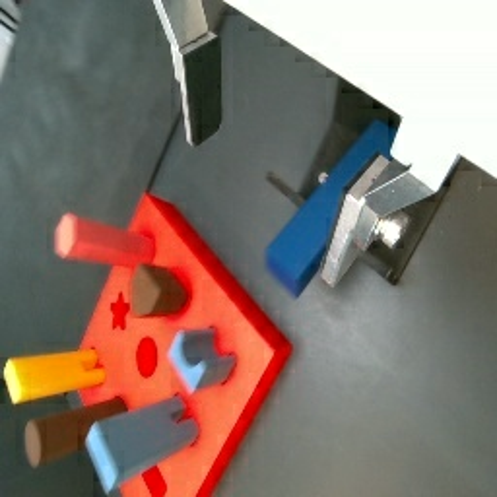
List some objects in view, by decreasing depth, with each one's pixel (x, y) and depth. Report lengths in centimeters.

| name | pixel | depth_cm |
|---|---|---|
| red shape sorter board | [131, 350] | 37.6 |
| yellow block | [33, 377] | 33.0 |
| brown block | [154, 290] | 29.6 |
| brown block | [47, 439] | 28.8 |
| light blue block | [195, 358] | 27.7 |
| light blue block | [121, 447] | 24.6 |

